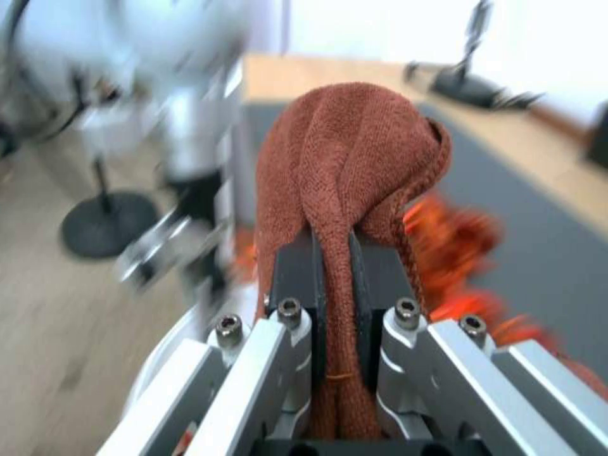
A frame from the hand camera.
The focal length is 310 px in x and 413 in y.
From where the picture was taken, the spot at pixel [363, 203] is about 12.6 cm away.
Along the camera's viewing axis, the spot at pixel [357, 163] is 13.3 cm out.
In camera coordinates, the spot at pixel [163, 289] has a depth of 121.6 cm.
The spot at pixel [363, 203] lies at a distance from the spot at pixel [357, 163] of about 1.5 cm.
